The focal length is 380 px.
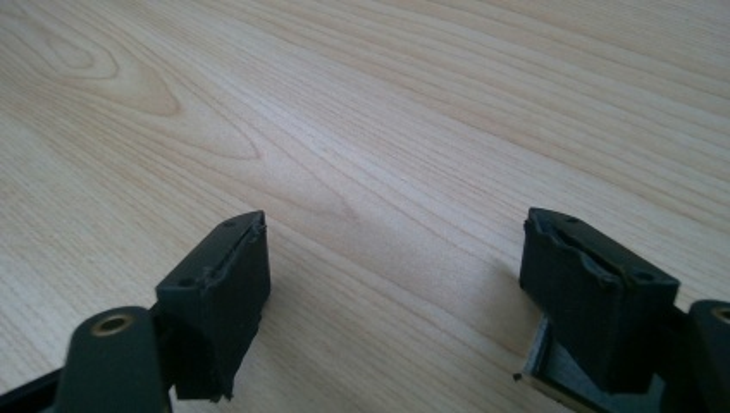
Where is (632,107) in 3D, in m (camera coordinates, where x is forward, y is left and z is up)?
(0.141, -0.102, 0.037)

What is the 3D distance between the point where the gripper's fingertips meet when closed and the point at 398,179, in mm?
19

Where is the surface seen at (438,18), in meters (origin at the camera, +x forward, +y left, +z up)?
(0.170, -0.034, 0.086)

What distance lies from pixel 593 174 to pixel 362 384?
0.101 m

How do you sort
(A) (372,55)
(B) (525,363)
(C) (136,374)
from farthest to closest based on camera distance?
(A) (372,55)
(B) (525,363)
(C) (136,374)

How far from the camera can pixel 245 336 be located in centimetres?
7.4

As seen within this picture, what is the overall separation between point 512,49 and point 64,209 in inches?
6.95

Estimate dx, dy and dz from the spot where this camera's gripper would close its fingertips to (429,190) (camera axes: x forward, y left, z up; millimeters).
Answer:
(10, -12, 12)

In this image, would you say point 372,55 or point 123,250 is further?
point 372,55

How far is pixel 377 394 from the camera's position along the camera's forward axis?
9.1 cm

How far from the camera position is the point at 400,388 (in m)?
0.092

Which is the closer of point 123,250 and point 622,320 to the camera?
point 622,320

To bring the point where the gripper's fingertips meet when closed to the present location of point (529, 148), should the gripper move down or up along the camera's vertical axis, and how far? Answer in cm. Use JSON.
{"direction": "up", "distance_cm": 2.7}

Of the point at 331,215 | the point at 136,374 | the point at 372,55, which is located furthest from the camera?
the point at 372,55

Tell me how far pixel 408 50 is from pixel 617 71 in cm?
8.5

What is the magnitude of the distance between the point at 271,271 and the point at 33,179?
89 mm

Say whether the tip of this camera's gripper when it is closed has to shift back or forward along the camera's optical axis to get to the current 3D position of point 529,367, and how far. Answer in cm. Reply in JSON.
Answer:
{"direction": "back", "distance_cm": 2.0}

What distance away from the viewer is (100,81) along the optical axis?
0.147 metres

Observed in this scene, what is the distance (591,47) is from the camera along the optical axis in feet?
0.523

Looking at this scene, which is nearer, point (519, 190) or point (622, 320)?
point (622, 320)

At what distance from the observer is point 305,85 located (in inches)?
5.78

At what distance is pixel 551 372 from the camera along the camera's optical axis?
8.4 centimetres

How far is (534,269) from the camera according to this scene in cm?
8.3

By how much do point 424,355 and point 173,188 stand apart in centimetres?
9.3

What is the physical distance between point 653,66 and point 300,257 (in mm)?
162

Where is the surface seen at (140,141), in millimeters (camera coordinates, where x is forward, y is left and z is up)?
(132, 79, 23)

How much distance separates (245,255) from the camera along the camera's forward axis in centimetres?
7.5
